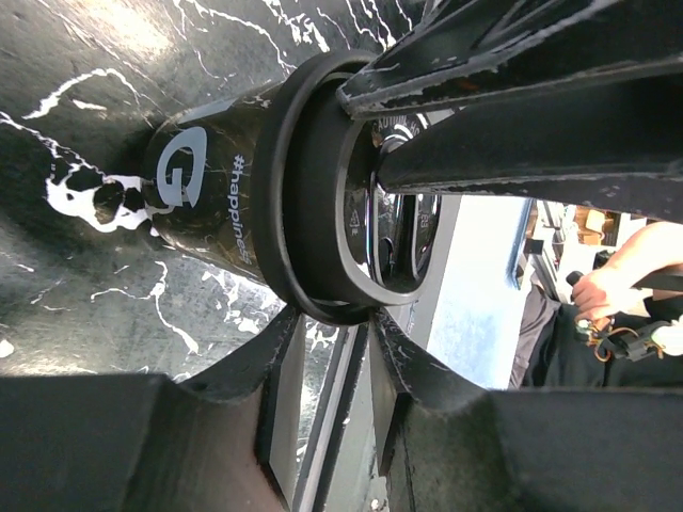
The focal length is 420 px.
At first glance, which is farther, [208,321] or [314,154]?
[208,321]

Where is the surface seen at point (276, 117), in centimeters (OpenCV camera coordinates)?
(-1.7, -3.6, 10.5)

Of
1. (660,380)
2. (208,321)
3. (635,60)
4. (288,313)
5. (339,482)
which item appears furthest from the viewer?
(660,380)

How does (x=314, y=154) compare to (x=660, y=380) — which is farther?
(x=660, y=380)

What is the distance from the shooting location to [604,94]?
9.6cm

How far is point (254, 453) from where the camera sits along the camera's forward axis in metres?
0.061

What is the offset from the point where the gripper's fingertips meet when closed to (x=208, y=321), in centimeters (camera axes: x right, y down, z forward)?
(-6.6, 1.2, 6.0)

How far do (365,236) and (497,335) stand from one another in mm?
619

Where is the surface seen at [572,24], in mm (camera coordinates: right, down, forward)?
(38, -39, 68)

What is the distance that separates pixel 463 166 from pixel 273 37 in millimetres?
163

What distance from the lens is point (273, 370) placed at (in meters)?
0.084

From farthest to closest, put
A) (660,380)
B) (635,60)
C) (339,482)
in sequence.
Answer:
(660,380)
(339,482)
(635,60)

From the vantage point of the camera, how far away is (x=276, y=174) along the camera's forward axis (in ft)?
0.339

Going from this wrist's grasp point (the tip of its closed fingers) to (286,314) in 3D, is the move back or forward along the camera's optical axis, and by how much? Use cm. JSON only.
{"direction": "back", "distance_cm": 2.3}

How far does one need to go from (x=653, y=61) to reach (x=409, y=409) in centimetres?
6.7

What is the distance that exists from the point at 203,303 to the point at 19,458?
0.591 ft

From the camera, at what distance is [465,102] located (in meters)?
0.087

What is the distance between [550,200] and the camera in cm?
9.9

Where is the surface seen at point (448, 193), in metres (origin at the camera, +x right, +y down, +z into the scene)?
(0.029, -0.018, 0.113)

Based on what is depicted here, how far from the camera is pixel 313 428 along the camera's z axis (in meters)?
0.296

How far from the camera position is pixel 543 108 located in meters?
0.103

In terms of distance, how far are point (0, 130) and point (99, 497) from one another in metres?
0.151

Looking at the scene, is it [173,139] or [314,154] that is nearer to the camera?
[314,154]

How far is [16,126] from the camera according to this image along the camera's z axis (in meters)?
0.135

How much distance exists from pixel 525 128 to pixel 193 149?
0.339ft

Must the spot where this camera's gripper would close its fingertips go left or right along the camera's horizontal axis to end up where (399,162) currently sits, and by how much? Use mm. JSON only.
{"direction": "right", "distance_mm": 18}

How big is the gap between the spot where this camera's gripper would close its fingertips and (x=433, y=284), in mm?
295
